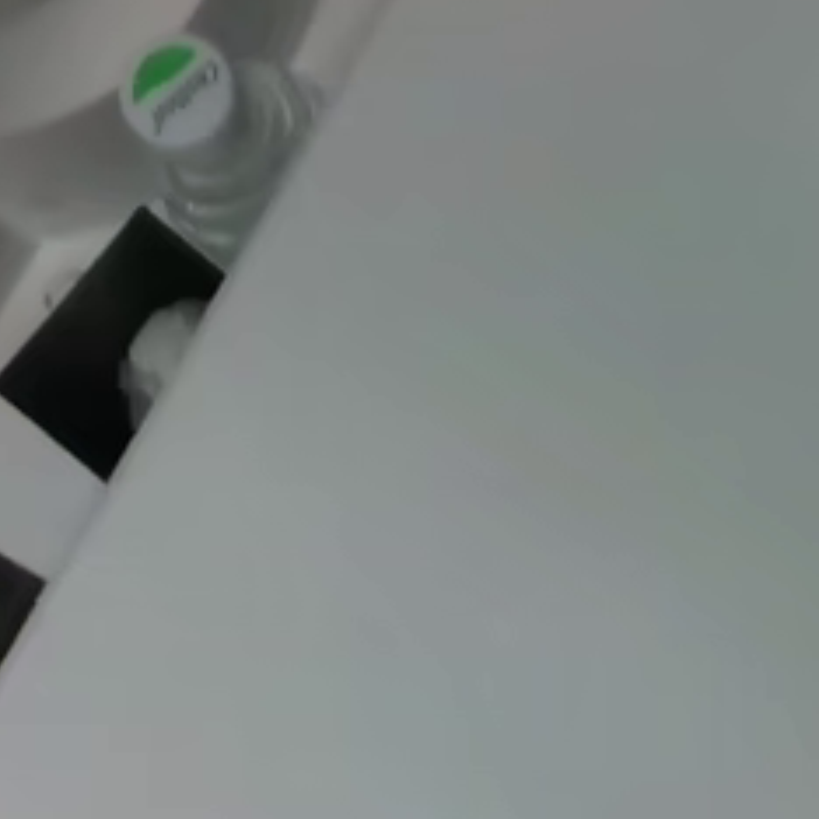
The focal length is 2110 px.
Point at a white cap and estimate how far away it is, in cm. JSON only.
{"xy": [180, 92], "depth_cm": 56.9}
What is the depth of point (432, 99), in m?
0.217
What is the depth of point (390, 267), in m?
0.216
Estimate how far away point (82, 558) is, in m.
0.217
